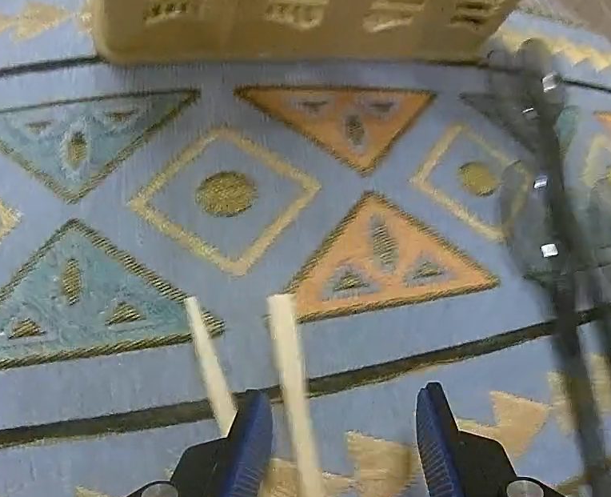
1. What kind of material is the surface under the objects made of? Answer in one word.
Fabric
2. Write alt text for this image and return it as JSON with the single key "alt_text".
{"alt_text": "Gripper fingers above a blue geometric-patterned cloth, with two pale wooden sticks and the edge of a yellow slotted container in view"}
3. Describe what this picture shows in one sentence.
A gripper with two dark fingers is over a blue patterned cloth, with two thin pale wooden sticks near its left finger, a yellowish slotted container at the top and a blurry dark object on the right.
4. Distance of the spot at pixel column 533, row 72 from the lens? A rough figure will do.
23 cm
